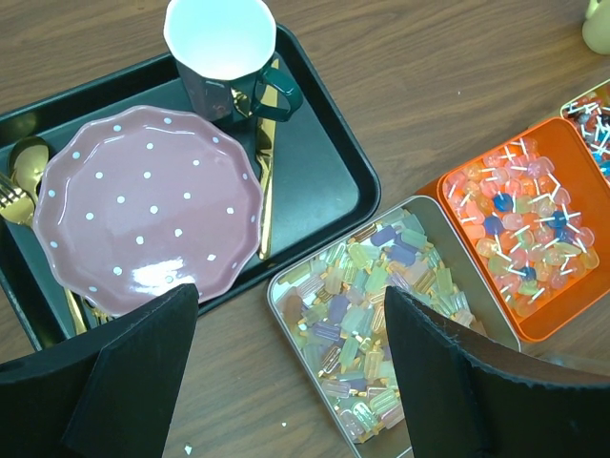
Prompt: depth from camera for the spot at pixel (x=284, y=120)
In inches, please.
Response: 13.2

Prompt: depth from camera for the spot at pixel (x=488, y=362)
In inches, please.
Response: 3.0

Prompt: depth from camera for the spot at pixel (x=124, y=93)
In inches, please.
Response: 14.4

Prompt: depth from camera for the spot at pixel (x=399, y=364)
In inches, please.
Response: 4.9

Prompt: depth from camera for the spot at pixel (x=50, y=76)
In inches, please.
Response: 14.2

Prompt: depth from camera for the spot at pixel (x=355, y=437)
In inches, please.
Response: 13.5

